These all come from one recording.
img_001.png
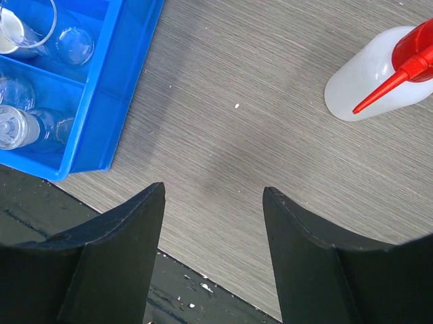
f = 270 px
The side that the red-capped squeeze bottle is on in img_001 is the right.
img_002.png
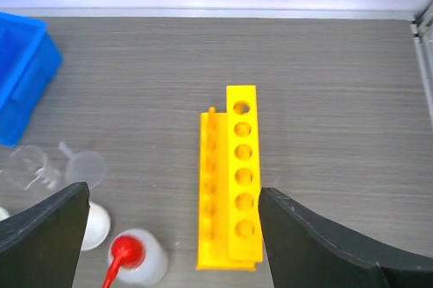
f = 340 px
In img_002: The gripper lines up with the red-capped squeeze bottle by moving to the left.
